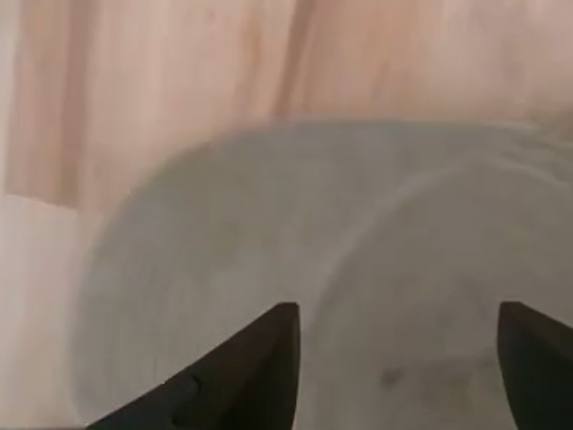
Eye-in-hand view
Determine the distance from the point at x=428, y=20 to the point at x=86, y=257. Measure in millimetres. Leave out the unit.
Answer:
143
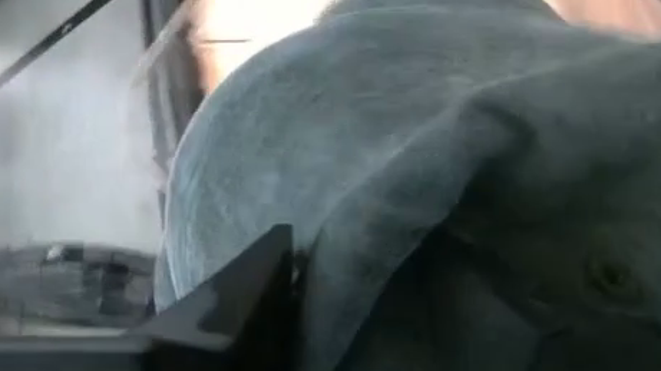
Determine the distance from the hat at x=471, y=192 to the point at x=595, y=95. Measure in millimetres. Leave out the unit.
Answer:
29
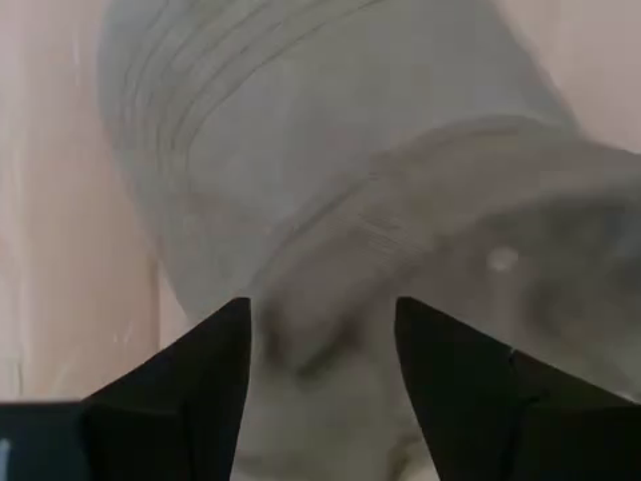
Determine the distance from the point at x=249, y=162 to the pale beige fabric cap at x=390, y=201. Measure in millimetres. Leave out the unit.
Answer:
49
